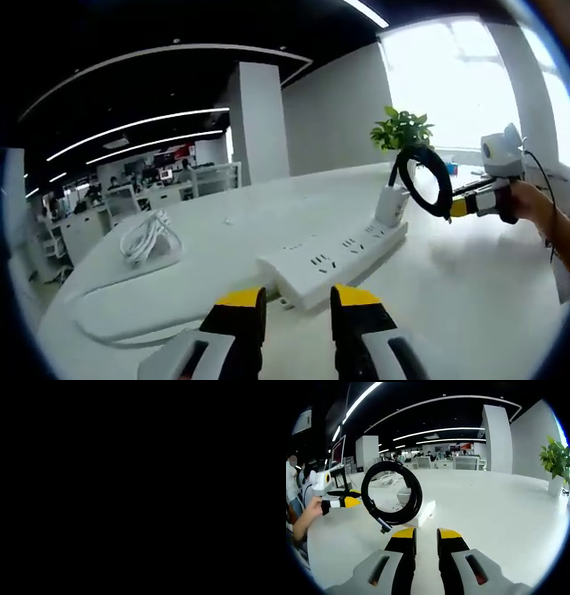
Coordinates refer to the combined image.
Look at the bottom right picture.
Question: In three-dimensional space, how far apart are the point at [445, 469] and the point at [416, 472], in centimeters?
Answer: 29.0 cm

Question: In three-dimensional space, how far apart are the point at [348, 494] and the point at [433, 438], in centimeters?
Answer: 539.5 cm

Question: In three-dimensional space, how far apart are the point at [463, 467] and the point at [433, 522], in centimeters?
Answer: 145.3 cm

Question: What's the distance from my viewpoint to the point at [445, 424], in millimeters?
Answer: 3509 mm

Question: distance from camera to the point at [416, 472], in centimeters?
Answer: 90.1 cm

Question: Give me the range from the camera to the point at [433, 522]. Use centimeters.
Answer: 19.7 cm

